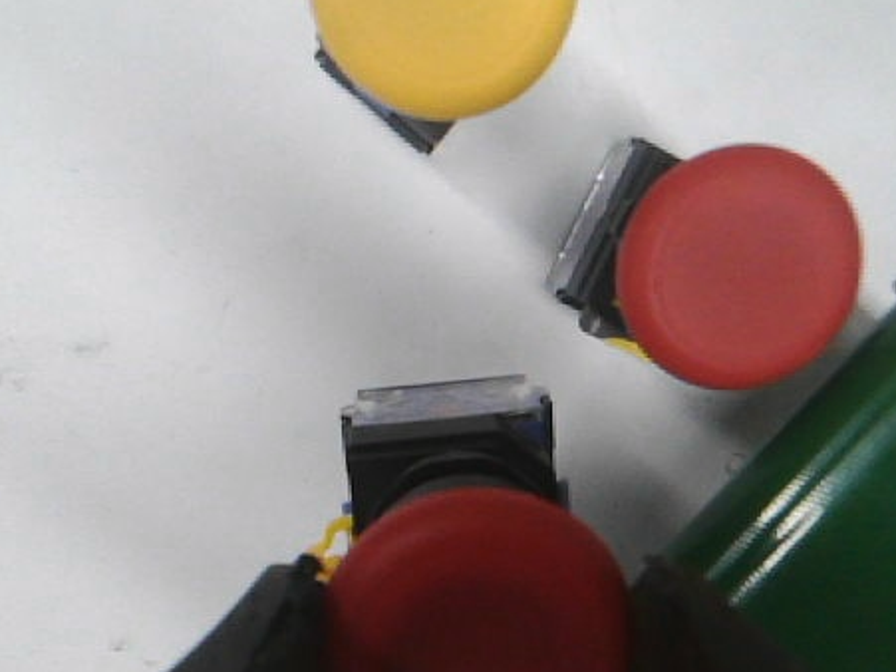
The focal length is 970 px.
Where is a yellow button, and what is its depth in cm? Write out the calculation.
Position in the image: (444, 46)
Edges: (326, 48), (557, 48)
Apparent span = 557 - 326 = 231 px
Real span ≈ 3.4 cm
Distance from the camera = focal length · real span / apparent span = 970 · 3.4 / 231 = 14.3 cm
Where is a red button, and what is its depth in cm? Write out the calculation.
Position in the image: (479, 603)
Edges: (326, 637), (626, 637)
Apparent span = 626 - 326 = 300 px
Real span ≈ 3.7 cm
Distance from the camera = focal length · real span / apparent span = 970 · 3.7 / 300 = 12.0 cm
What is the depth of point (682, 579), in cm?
11.9
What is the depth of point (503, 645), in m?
0.119
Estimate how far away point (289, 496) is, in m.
0.234
